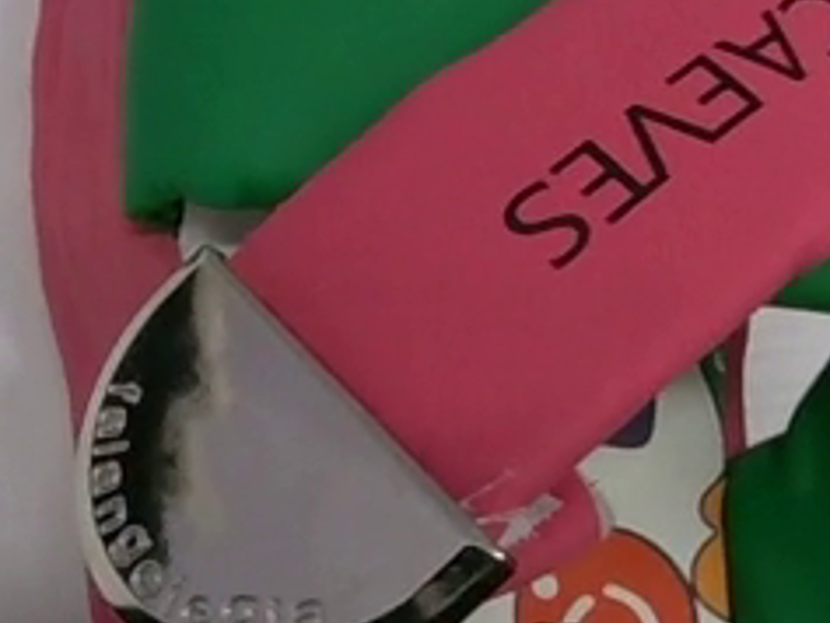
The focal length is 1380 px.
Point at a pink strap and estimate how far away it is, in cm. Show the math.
Location: (569, 218)
Opposite edges: (519, 29), (751, 314)
Apparent size = sqrt((751 - 519)**2 + (314 - 29)**2) = 367 px
Actual size ~ 3.9 cm
Depth = focal length * actual size / apparent size = 1380 * 3.9 / 367 = 14.7 cm
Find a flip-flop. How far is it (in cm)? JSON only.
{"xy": [351, 89], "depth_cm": 15.3}
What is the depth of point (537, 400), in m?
0.132
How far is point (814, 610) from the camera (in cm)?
18.0
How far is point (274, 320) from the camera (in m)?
0.136
